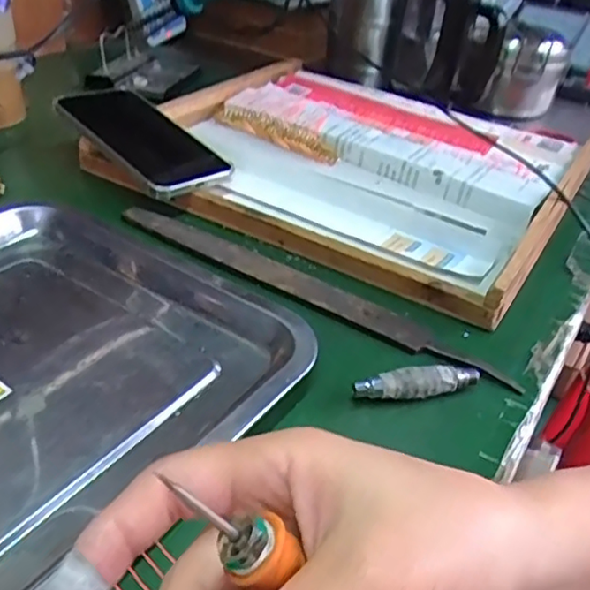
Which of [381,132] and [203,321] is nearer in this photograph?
[203,321]

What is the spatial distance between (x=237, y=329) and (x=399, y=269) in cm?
12.0

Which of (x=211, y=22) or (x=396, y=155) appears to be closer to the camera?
(x=396, y=155)

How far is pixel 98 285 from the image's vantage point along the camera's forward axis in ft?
1.30

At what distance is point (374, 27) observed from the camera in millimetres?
822

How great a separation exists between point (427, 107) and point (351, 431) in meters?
0.46

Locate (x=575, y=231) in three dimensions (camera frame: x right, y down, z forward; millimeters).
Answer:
(224, -50, 491)

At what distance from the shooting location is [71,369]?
0.33m

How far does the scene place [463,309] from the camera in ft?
1.28

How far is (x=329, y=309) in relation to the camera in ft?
1.28

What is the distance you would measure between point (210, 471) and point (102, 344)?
0.20m

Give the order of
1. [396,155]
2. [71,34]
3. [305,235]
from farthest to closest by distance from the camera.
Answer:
1. [71,34]
2. [396,155]
3. [305,235]

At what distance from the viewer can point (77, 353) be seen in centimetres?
34.0

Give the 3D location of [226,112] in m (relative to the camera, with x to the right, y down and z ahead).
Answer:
(-0.072, -0.191, 0.643)

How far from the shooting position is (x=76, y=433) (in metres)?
0.29

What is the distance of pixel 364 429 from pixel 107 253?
0.702ft

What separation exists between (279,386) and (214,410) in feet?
0.13

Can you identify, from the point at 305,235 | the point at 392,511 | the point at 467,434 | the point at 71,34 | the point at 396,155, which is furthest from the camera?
the point at 71,34

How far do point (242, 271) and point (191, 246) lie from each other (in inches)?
1.84

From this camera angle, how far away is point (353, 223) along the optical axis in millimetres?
499

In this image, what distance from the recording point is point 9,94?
0.60 metres

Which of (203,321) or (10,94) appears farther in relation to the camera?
(10,94)

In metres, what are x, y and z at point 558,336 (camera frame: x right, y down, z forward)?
(0.169, 0.027, 0.393)
